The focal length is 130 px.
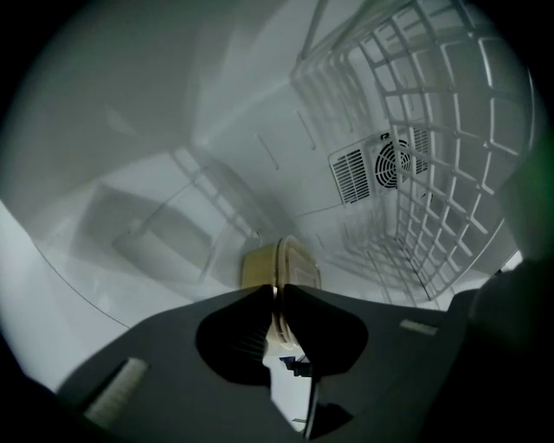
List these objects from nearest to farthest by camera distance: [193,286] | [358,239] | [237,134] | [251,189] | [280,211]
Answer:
1. [193,286]
2. [237,134]
3. [251,189]
4. [280,211]
5. [358,239]

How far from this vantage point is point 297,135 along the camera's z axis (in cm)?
14.7

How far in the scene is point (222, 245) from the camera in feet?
0.461

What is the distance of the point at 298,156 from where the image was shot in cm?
16.5

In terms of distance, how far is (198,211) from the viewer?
0.128 metres

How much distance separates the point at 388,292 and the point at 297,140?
11.56 inches

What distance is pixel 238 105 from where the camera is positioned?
0.119 meters

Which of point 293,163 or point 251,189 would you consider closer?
point 293,163

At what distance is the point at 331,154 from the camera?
16.1 centimetres

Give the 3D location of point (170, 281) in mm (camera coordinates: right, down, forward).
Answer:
(-80, 46, 78)

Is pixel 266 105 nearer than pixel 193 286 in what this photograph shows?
No

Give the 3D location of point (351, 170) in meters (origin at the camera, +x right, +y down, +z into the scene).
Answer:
(0.113, -0.077, 0.174)

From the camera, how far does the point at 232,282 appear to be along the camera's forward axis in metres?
0.131

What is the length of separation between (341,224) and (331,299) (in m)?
0.199

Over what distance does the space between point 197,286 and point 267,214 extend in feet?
0.510

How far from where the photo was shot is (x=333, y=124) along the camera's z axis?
0.135 meters

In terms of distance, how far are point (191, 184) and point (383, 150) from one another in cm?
26.1

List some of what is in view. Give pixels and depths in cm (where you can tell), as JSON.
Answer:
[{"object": "fan vent", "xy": [381, 165], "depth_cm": 16.0}, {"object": "white wire shelf", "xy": [441, 174]}, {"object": "container", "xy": [283, 262]}]
